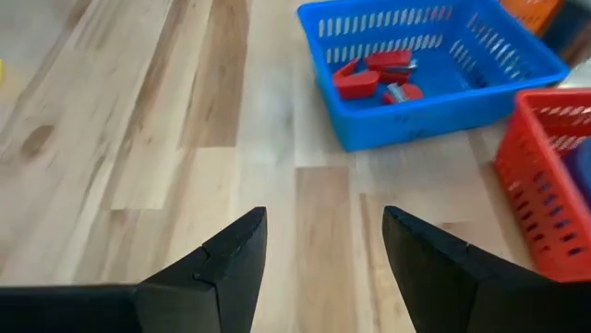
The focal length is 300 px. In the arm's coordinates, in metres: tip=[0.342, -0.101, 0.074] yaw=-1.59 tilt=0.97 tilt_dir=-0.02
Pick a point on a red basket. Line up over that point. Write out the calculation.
Red basket: pixel (550, 120)
Going straight down, the gripper lands at: (317, 278)
Error right in the image ≈ 0.153 m
Error up in the image ≈ 0.090 m
Image right, in the arm's axes = (cos(yaw), sin(yaw)) = (cos(-1.59), sin(-1.59)) = (-0.019, -1.000)
Image up, in the arm's axes = (-sin(yaw), cos(yaw)) = (1.000, -0.019)
Move = error right * image right + error up * image up = 0.153 * (-0.019, -1.000) + 0.090 * (1.000, -0.019) = (0.087, -0.155) m
New position = tip + move = (0.342, -0.101) + (0.087, -0.155) = (0.429, -0.256) m
Distance to move = sqrt(0.087^2 + (-0.155)^2) = 0.178 m
Already lined up (within 0.02 m)? 0.178 >= 0.02, so no
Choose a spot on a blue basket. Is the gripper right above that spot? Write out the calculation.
Blue basket: pixel (483, 58)
Going straight down, the gripper lands at: (317, 278)
Error right in the image ≈ 0.138 m
Error up in the image ≈ 0.164 m
Image right, in the arm's axes = (cos(yaw), sin(yaw)) = (cos(-1.59), sin(-1.59)) = (-0.019, -1.000)
Image up, in the arm's axes = (-sin(yaw), cos(yaw)) = (1.000, -0.019)
Move = error right * image right + error up * image up = 0.138 * (-0.019, -1.000) + 0.164 * (1.000, -0.019) = (0.161, -0.141) m
New position = tip + move = (0.342, -0.101) + (0.161, -0.141) = (0.503, -0.242) m
Distance to move = sqrt(0.161^2 + (-0.141)^2) = 0.214 m
Lined up (within 0.02 m)? 0.214 >= 0.02, so no
